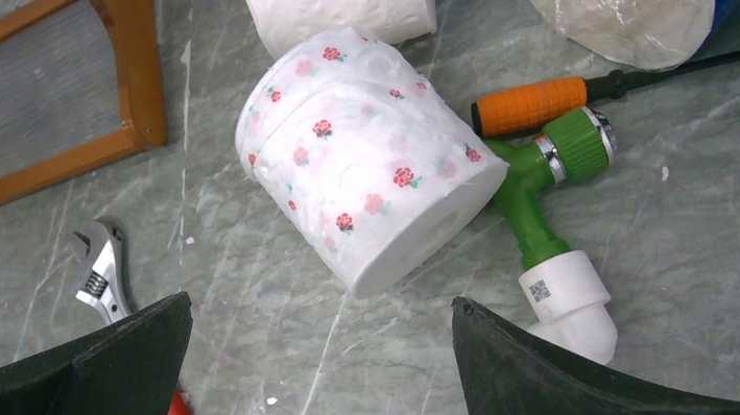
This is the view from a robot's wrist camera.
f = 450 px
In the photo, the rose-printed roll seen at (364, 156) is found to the right of the gripper.
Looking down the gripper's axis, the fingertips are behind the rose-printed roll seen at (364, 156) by 0.090 m.
